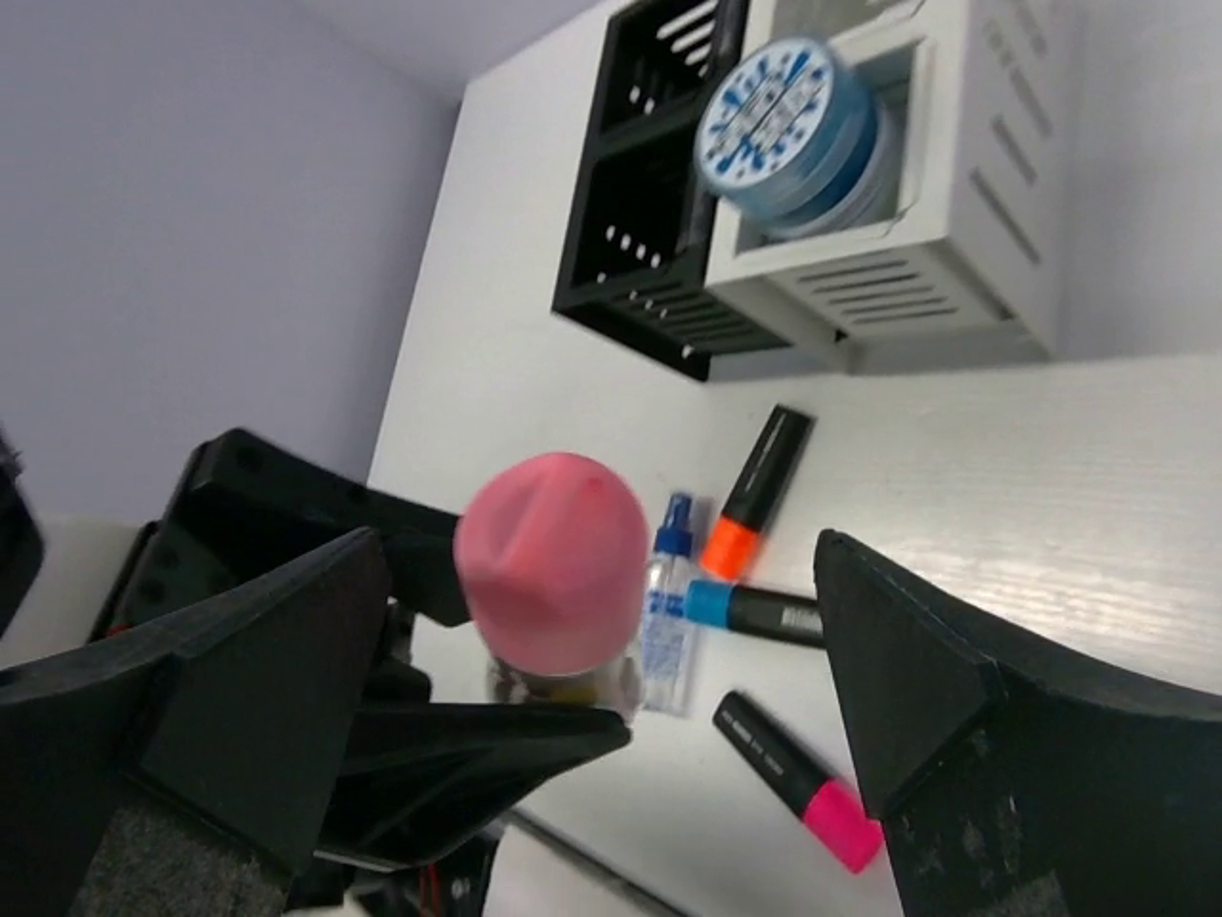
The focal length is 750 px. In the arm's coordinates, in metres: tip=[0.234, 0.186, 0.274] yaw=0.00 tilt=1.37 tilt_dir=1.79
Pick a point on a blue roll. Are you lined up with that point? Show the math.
Blue roll: pixel (785, 117)
Spot straight below the gripper: (1054, 665)
Offset right in the picture ≈ 0.002 m
Offset up in the picture ≈ 0.176 m
Picture right, in the arm's axes = (cos(yaw), sin(yaw)) = (cos(0.00), sin(0.00)) = (1.000, 0.000)
Picture up, in the arm's axes = (-sin(yaw), cos(yaw)) = (0.000, 1.000)
Move = offset right × picture right + offset up × picture up = 0.002 × (1.000, 0.000) + 0.176 × (0.000, 1.000) = (0.002, 0.176) m
Target = tip + move = (0.234, 0.186) + (0.002, 0.176) = (0.236, 0.362) m
Distance to move = √(0.002² + 0.176²) = 0.176 m
Lined up (within 0.02 m)? 0.176 ≥ 0.02, so no
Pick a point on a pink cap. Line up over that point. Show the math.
Pink cap: pixel (554, 554)
Spot straight below the gripper: (1054, 665)
Offset right in the picture ≈ -0.015 m
Offset up in the picture ≈ 0.002 m
Picture right, in the arm's axes = (cos(yaw), sin(yaw)) = (cos(0.00), sin(0.00)) = (1.000, 0.000)
Picture up, in the arm's axes = (-sin(yaw), cos(yaw)) = (0.000, 1.000)
Move = offset right × picture right + offset up × picture up = -0.015 × (1.000, 0.000) + 0.002 × (0.000, 1.000) = (-0.015, 0.002) m
Target = tip + move = (0.234, 0.186) + (-0.015, 0.002) = (0.219, 0.188) m
Distance to move = √((-0.015)² + 0.002²) = 0.015 m
Lined up to begin with (within 0.02 m)? 0.015 < 0.02, so yes
